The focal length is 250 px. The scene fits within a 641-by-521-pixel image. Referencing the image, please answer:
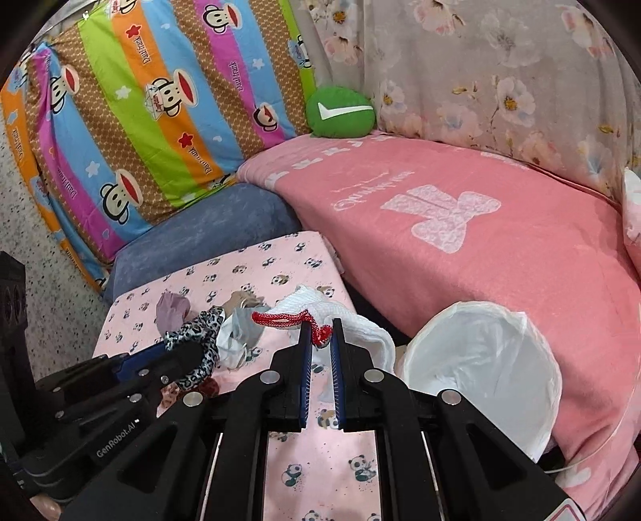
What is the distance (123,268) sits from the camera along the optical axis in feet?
2.284

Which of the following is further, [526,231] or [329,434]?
[526,231]

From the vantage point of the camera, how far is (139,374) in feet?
0.326

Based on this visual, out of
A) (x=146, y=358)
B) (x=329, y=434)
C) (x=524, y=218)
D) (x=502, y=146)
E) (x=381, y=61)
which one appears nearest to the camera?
(x=146, y=358)

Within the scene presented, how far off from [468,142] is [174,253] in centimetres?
115.2

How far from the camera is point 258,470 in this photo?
0.046 meters

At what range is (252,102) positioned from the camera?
2.936 ft

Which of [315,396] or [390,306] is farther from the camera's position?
[390,306]

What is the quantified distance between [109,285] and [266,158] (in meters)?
0.919

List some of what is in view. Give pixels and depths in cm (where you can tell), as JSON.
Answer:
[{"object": "white-lined bin", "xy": [481, 361], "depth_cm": 36.1}, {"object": "white glove", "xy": [345, 321]}]

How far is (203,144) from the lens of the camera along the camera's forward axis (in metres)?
0.864

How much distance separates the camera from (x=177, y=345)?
13.7 centimetres

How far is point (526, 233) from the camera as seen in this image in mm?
387

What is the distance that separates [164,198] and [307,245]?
0.746 metres

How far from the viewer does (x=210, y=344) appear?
0.155m

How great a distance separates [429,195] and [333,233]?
0.261 metres

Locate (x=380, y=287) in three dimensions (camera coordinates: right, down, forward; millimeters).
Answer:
(132, 40, 549)

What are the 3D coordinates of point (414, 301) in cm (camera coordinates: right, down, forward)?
(18.2, 6.4, 46.8)
